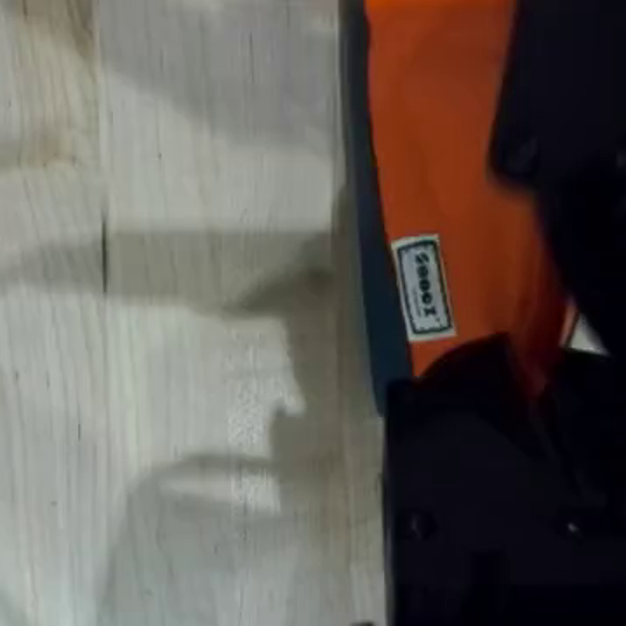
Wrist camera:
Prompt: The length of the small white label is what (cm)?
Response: Roughly 3 centimeters.

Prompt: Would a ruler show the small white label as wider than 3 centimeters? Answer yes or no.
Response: No.

